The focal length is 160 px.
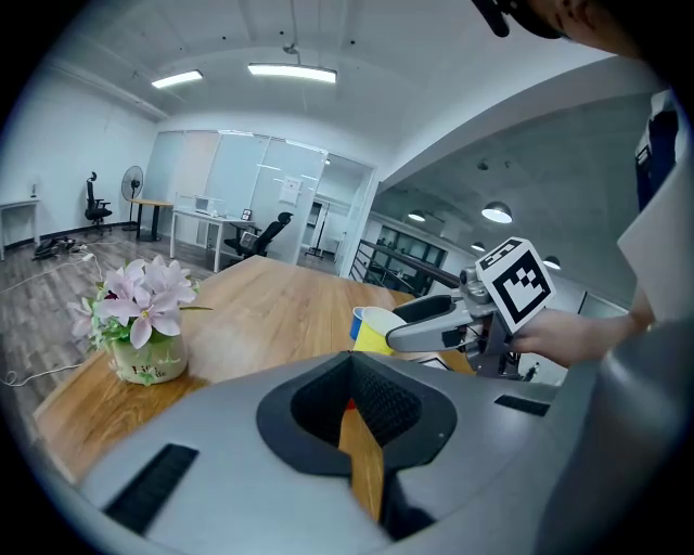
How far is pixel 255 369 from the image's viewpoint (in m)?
0.256

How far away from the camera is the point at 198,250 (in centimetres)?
253.6

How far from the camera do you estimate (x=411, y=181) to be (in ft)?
12.095

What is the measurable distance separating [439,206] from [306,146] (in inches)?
149.90

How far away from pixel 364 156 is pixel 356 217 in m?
1.208

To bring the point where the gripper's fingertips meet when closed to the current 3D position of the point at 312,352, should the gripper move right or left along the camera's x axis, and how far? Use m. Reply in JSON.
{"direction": "left", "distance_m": 0.085}

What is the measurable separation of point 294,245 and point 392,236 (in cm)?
299.7

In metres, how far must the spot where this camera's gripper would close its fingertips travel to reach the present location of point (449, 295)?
0.177

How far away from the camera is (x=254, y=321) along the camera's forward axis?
37.8 centimetres

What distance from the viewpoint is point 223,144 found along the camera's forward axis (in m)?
2.266

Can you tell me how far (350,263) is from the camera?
3.293 meters

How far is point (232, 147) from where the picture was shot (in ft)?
7.625

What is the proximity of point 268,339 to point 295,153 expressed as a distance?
335.4cm

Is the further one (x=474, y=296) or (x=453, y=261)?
(x=453, y=261)

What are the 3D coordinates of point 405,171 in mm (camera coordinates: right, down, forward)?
(871, -1540, 2148)

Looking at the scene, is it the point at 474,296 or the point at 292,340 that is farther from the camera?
the point at 292,340

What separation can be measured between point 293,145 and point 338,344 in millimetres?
3467

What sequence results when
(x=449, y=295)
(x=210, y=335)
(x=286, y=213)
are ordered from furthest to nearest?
(x=286, y=213)
(x=210, y=335)
(x=449, y=295)

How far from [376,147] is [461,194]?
2.260 meters

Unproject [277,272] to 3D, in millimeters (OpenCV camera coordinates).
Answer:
(-326, -8, 731)

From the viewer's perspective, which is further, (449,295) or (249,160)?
(249,160)

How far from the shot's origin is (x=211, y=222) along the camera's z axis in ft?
6.001

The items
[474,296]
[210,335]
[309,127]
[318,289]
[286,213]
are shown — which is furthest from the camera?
[309,127]

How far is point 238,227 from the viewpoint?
196.3 centimetres

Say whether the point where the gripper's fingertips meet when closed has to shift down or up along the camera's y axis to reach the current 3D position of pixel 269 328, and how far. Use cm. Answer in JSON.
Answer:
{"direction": "down", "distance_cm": 8.2}

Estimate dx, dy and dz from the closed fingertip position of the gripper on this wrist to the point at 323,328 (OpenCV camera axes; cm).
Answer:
(-7.3, 10.1, 33.7)

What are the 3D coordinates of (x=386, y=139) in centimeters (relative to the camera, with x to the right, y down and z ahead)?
(76.5, -261.0, 258.6)
